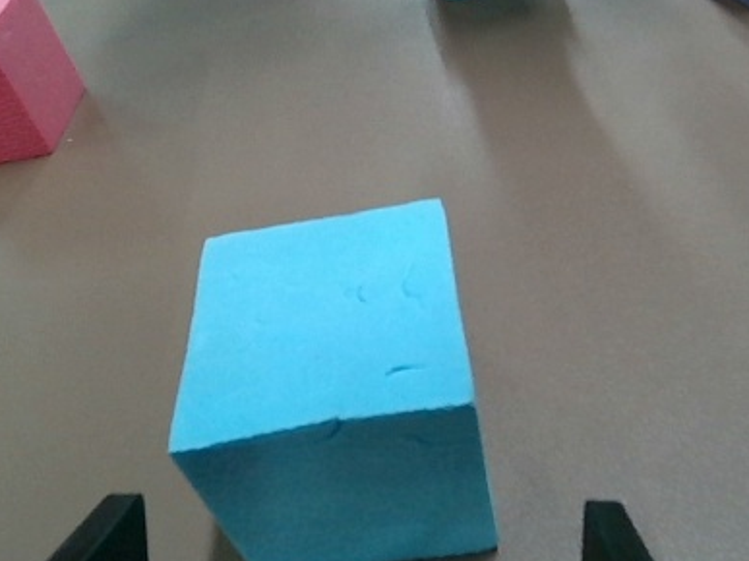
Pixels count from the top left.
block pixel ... <329, 387>
